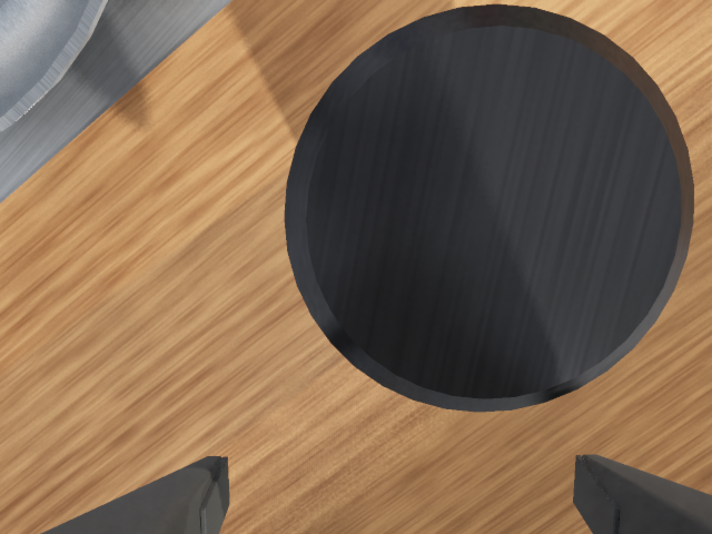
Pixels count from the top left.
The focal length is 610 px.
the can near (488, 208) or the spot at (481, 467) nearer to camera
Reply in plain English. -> Between the spot at (481, 467) and the can near (488, 208), the nearer to the camera turns out to be the can near (488, 208).
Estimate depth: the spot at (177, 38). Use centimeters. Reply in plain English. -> Measured from the camera, the spot at (177, 38) is 21.0 centimetres away.
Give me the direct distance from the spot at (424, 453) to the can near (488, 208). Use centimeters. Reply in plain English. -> From the spot at (424, 453) to the can near (488, 208) it is 15.9 centimetres.
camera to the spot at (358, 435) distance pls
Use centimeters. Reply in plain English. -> The spot at (358, 435) lies at roughly 23.1 centimetres from the camera.
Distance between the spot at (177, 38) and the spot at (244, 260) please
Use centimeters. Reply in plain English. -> A straight line from the spot at (177, 38) to the spot at (244, 260) would be 8.0 centimetres long.
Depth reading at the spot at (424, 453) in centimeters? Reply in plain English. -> The depth of the spot at (424, 453) is 23.1 centimetres.
